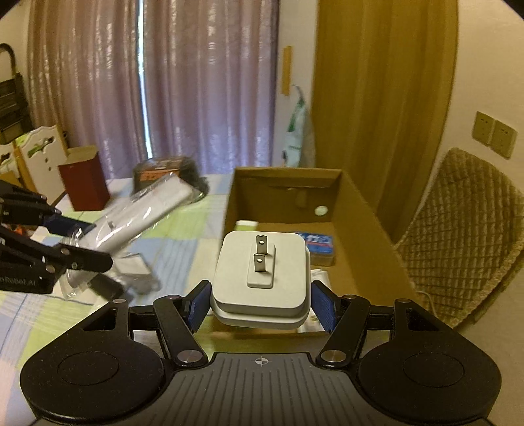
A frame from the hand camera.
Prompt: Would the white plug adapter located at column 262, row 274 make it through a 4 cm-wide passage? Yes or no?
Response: No.

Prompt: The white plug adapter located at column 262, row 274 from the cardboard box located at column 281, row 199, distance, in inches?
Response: 14.1

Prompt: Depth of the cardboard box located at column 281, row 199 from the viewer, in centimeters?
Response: 47.9

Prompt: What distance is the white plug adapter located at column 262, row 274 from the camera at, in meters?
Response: 0.131

